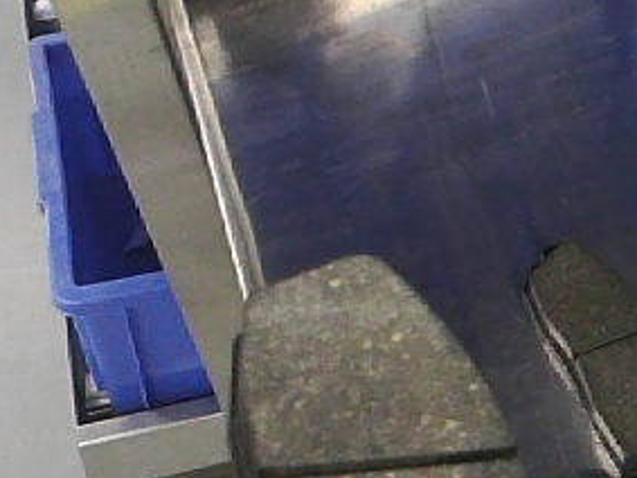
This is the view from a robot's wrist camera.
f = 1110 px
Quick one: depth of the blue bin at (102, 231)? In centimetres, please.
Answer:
The camera is 98.4 centimetres from the blue bin at (102, 231).
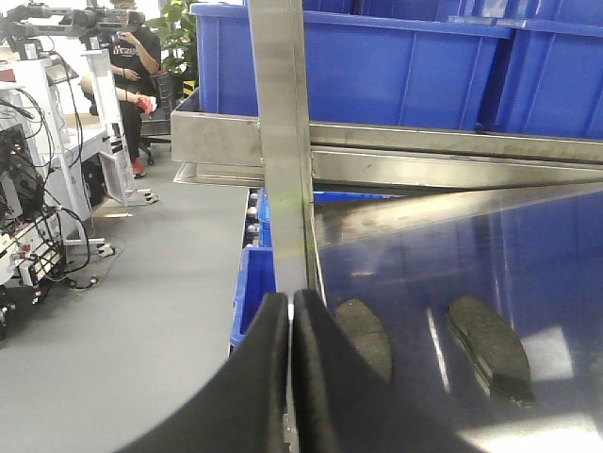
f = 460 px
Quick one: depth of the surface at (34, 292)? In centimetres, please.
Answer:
The camera is 177.5 centimetres from the surface at (34, 292).
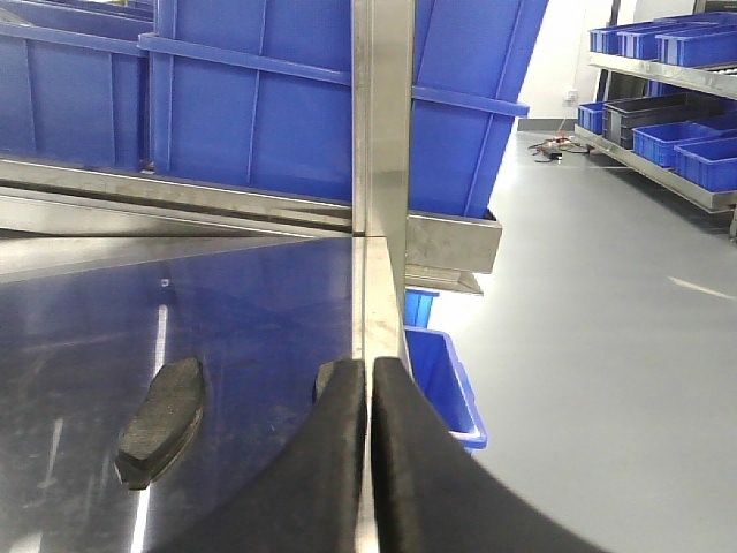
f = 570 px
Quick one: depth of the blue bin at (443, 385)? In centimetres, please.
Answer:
The camera is 115.0 centimetres from the blue bin at (443, 385).
